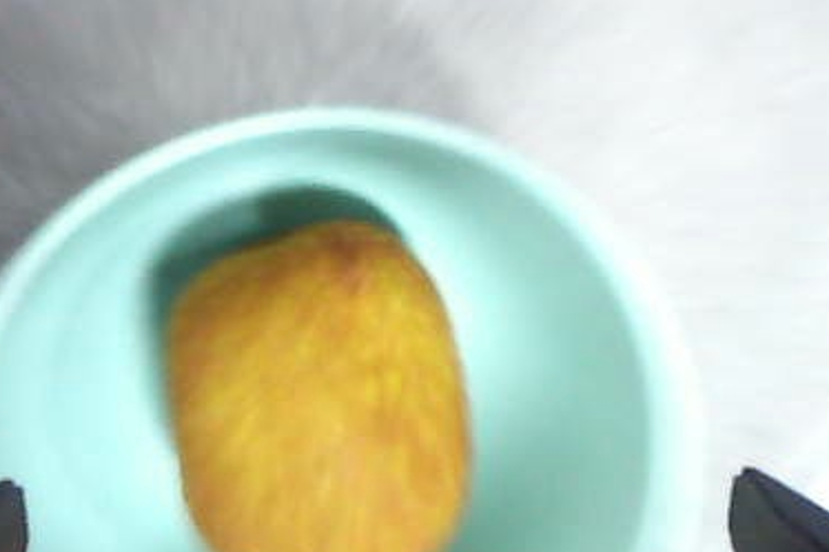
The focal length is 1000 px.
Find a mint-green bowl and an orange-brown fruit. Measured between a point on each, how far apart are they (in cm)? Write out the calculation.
Mint-green bowl: at (588, 391), depth ≈ 18.3 cm
Orange-brown fruit: at (320, 404), depth ≈ 16.8 cm
Gap in the image plane ≈ 4.8 cm
Depth gap = 18.3 - 16.8 = 1.5 cm
Total distance = sqrt(gap in the image plane^2 + depth gap^2) = sqrt(4.8^2 + 1.5^2) = 5.0 cm
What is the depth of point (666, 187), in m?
0.217
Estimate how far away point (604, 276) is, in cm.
16.2
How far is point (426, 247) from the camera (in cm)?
20.1
